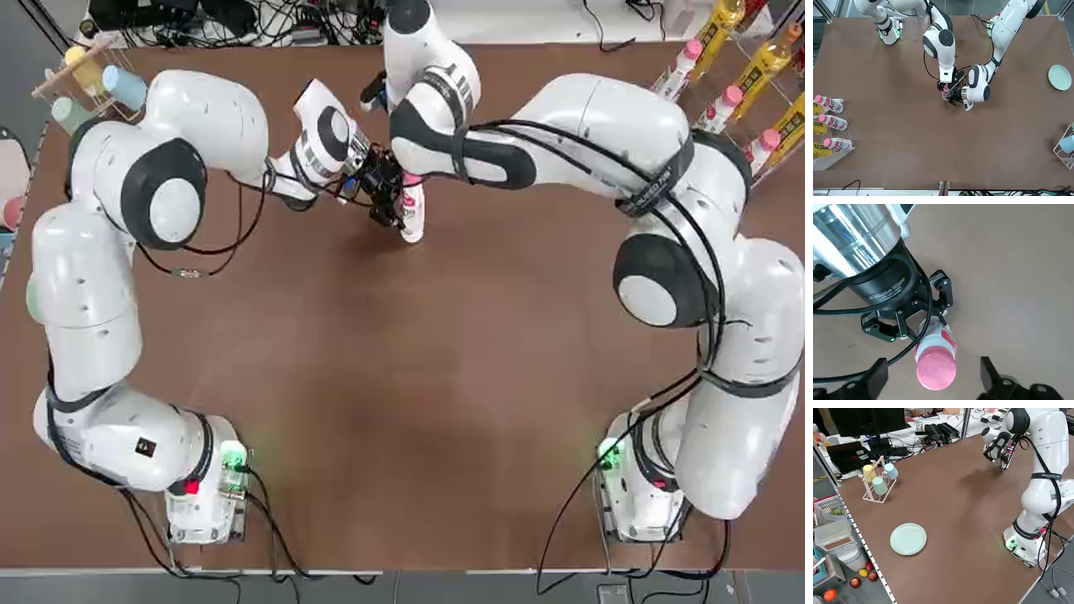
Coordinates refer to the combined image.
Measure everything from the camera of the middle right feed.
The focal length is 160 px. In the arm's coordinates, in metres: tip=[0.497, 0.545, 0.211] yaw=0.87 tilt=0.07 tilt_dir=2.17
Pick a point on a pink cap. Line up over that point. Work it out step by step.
Pink cap: pixel (936, 369)
Where the gripper would land: (935, 358)
Error right in the image ≈ 0.000 m
Error up in the image ≈ -0.011 m
Image right, in the arm's axes = (cos(yaw), sin(yaw)) = (cos(0.87), sin(0.87)) = (0.645, 0.764)
Image up, in the arm's axes = (-sin(yaw), cos(yaw)) = (-0.764, 0.645)
Move = error right × image right + error up × image up = 0.000 × (0.645, 0.764) + (-0.011) × (-0.764, 0.645) = (0.008, -0.007) m
Goal = tip + move = (0.497, 0.545) + (0.008, -0.007) = (0.505, 0.538) m
Length of the move = √(0.008² + (-0.007)²) = 0.011 m
Already lined up (within 0.02 m)? 0.011 < 0.02, so yes
